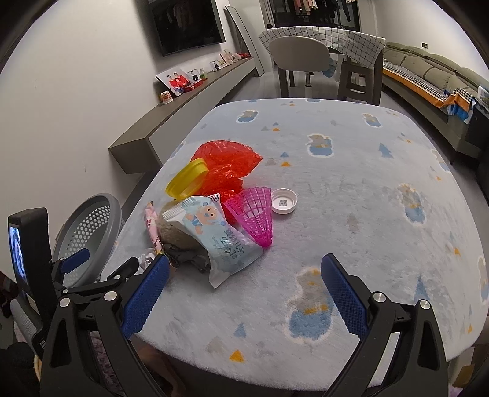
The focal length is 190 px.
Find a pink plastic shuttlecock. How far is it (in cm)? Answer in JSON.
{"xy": [255, 215], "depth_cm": 21.3}
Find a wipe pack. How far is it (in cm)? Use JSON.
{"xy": [213, 241], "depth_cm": 19.5}
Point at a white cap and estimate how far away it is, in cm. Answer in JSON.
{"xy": [284, 201], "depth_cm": 27.3}
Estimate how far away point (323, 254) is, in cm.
21.1
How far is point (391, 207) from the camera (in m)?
0.226
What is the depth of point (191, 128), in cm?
105.7
